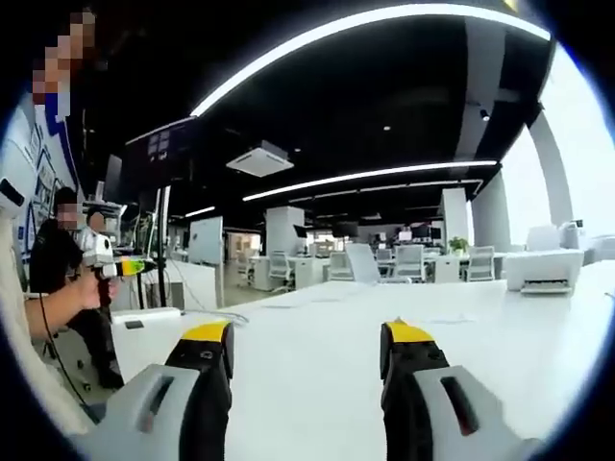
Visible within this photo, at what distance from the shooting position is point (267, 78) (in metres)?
1.71

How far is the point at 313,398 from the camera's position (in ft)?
0.66

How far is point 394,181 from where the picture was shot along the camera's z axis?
450.8 centimetres

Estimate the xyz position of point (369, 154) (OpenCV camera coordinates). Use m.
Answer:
(1.168, -1.477, 3.460)

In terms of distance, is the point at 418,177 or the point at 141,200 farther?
the point at 418,177

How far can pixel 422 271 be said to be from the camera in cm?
260.7

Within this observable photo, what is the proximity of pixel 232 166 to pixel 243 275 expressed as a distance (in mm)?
2688

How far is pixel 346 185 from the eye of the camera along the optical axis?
15.591 feet

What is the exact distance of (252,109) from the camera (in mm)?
2256

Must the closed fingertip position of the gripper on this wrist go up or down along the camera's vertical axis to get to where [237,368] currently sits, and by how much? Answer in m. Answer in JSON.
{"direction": "down", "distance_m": 0.167}

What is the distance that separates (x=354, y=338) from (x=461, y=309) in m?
0.38

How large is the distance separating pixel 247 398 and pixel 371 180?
488.4 cm

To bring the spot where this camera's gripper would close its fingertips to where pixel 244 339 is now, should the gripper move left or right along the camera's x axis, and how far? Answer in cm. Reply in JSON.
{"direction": "left", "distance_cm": 14.7}

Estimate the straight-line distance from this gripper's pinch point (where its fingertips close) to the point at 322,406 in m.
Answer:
0.17

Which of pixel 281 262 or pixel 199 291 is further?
pixel 281 262

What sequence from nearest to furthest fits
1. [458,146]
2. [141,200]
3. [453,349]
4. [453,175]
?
[453,349]
[141,200]
[458,146]
[453,175]

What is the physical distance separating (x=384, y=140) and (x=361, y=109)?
92.7 centimetres

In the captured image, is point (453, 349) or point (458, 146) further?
point (458, 146)

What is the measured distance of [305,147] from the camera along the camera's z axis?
329.3 centimetres

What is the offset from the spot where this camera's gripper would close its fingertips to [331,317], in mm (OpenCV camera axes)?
(59, 192, 428)

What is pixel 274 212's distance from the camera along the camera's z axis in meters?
4.97

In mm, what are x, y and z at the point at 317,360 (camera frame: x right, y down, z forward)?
(19, 226, 308)

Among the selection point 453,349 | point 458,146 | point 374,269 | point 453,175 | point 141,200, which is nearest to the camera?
point 453,349

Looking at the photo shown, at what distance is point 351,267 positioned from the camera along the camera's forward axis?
143.3cm

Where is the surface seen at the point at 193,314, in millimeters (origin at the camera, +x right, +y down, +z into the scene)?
(-339, 244, 503)

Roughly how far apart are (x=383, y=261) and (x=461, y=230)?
7.772 feet

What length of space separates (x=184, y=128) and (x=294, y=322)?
0.99m
